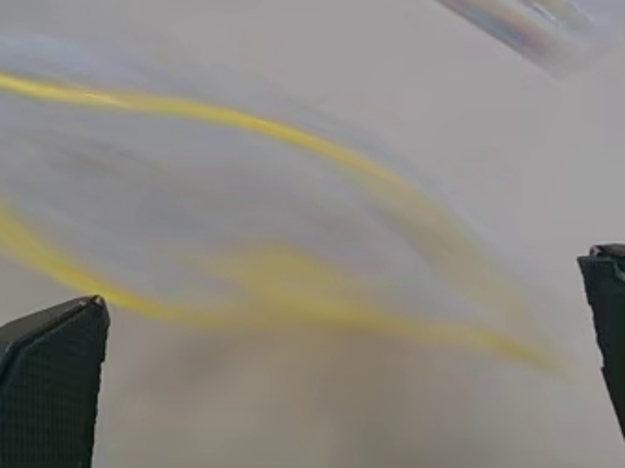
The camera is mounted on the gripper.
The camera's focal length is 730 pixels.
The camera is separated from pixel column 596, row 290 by 0.10 meters.
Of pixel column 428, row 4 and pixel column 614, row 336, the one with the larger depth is pixel column 428, row 4.
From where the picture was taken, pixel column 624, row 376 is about 0.09 meters away.
